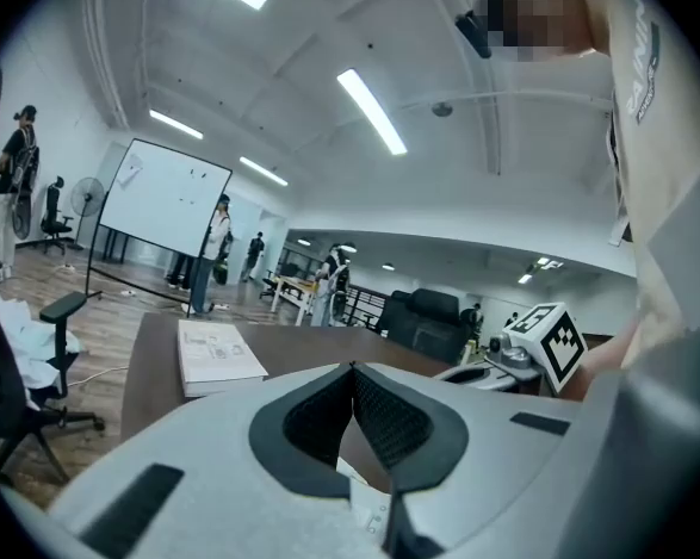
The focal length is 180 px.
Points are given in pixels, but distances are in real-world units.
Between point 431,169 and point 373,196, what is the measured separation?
4.142 feet

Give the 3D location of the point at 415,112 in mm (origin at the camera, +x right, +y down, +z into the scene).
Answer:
(971, -2429, 1972)

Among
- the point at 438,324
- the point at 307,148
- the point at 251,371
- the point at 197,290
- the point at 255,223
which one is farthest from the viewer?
the point at 255,223

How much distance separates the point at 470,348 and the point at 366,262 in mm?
4067

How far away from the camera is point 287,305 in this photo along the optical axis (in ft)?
13.77

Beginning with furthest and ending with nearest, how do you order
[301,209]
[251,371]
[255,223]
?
[301,209] > [255,223] > [251,371]

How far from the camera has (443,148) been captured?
2429 mm

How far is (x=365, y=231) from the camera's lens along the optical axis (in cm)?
359.4

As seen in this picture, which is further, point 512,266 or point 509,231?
point 512,266

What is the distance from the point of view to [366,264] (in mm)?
5680

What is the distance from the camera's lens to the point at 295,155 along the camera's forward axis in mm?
3887

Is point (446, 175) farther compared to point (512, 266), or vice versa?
point (512, 266)

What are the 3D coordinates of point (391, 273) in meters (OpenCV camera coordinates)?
(1.233, -0.174, 5.255)

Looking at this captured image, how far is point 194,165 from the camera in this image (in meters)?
1.18

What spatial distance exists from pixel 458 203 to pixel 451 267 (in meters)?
2.40

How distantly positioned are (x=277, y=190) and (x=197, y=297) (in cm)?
384.8

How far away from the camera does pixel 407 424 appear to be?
0.200 feet

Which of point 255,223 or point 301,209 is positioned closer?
point 255,223

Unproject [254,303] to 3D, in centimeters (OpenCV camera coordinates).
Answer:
(-193.3, 49.4, 339.7)

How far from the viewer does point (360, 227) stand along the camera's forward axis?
368.3 cm

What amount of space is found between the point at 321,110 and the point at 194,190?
260.4 centimetres

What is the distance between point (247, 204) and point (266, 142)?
1655mm

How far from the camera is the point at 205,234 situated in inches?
53.28
